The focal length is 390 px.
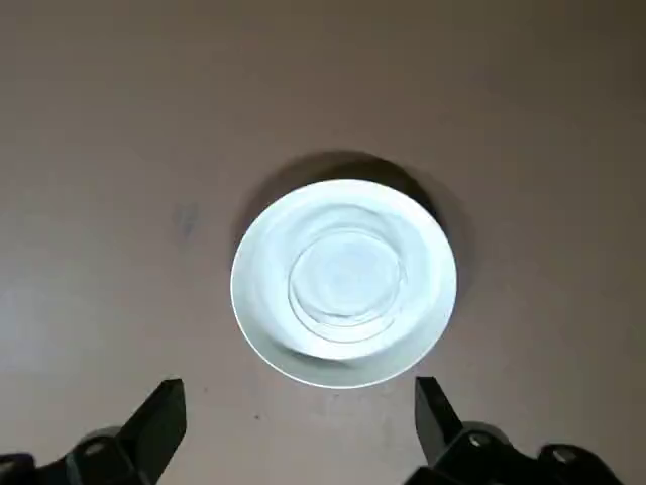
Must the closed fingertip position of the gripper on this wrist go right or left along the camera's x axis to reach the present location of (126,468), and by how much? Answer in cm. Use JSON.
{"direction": "left", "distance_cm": 3.5}

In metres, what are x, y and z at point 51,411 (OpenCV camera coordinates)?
(-0.261, 0.161, 0.372)

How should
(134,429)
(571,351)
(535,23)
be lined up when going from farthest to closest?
(571,351), (535,23), (134,429)

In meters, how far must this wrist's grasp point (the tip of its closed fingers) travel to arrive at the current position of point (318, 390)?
0.229

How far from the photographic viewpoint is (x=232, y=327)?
34.8cm

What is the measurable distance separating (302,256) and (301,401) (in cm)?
14.9

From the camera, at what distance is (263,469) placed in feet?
1.299

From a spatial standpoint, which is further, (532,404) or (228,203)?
(532,404)

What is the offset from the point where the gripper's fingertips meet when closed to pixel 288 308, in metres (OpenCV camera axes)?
(-0.023, 0.001, 0.184)

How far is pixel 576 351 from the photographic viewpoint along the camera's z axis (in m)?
0.360

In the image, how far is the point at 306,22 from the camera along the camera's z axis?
0.907 ft

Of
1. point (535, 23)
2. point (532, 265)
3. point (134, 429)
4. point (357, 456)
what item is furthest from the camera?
point (357, 456)

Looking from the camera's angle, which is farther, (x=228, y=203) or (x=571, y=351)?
(x=571, y=351)

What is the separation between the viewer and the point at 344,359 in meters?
0.356

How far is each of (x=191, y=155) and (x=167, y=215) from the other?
0.054 m

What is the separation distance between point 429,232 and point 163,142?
21.9 centimetres

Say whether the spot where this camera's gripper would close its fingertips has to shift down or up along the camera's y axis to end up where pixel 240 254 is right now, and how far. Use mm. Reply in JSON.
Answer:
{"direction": "up", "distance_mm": 47}

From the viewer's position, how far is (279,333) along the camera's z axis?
346mm

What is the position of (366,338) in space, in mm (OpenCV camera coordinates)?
(38, 85, 351)

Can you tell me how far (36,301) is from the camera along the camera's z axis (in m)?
0.338

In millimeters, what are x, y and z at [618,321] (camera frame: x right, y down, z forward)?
(266, 70, 351)

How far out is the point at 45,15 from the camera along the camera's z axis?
10.76 inches

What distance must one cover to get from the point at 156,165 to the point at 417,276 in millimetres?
229

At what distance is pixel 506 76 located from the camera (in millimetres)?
288

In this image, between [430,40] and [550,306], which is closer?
[430,40]

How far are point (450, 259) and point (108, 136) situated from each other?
0.283 m

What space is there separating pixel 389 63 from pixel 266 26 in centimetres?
9.2
